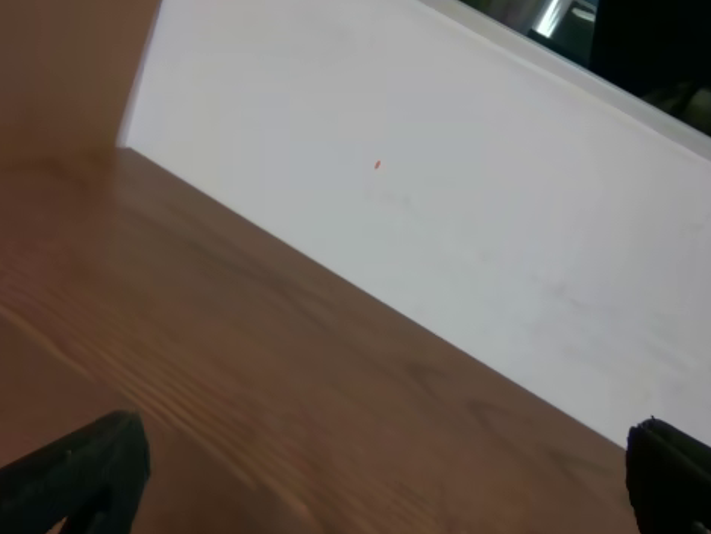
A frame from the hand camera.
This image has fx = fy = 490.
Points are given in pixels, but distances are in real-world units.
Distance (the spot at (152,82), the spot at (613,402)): 76 cm.
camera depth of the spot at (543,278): 60 cm.
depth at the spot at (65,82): 60 cm.
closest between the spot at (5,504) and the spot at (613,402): The spot at (5,504).
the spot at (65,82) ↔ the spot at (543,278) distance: 62 cm.
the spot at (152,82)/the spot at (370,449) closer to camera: The spot at (370,449).
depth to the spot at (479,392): 61 cm.
